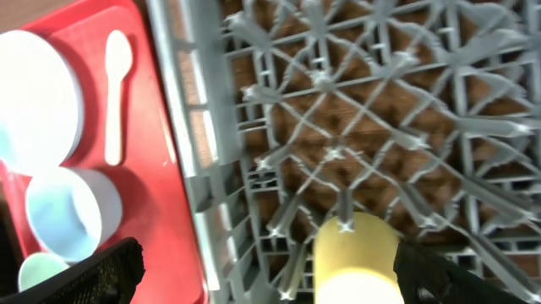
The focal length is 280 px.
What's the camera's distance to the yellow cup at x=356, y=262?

178 mm.

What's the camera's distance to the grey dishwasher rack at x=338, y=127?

270 mm.

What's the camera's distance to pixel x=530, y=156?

221 mm.

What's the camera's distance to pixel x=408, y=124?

251 mm.

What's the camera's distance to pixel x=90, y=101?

347 mm.

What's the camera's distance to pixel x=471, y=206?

235 mm.

